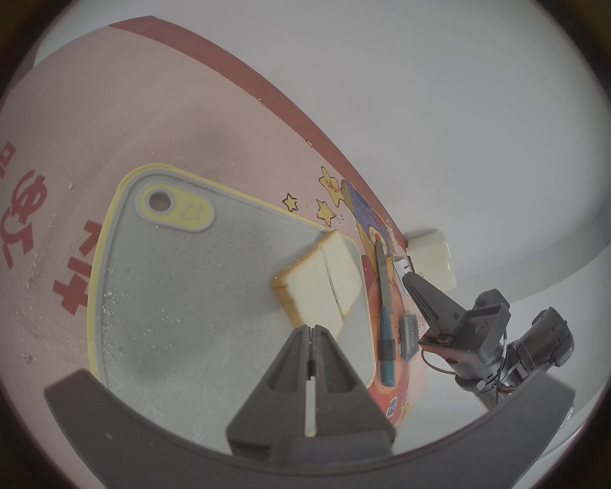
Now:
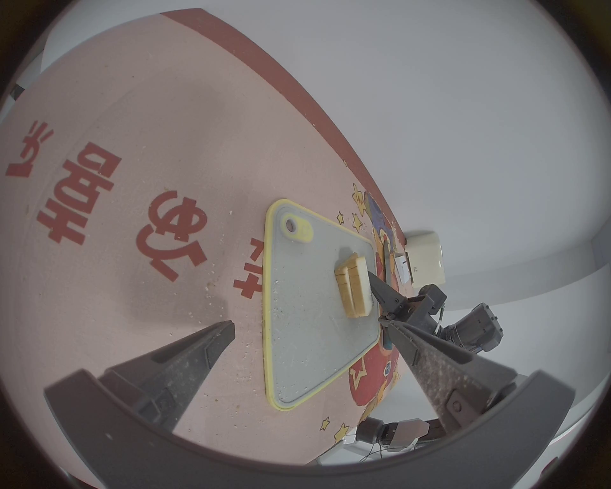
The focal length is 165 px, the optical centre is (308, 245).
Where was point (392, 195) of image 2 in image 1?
[383, 191]
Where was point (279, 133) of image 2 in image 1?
[187, 99]
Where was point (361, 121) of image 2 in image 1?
[326, 102]
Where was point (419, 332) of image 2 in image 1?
on the gripper
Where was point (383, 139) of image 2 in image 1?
[358, 120]
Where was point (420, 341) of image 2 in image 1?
on the gripper
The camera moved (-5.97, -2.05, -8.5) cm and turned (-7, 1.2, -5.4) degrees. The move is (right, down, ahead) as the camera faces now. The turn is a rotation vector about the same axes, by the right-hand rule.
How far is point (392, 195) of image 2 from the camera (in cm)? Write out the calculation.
In image 1: (383, 191)
Lens distortion: too large to triangulate
Estimated depth ≈ 49.7 cm
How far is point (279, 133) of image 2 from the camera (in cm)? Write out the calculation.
In image 1: (187, 99)
Lens distortion: too large to triangulate
Estimated depth ≈ 15.6 cm
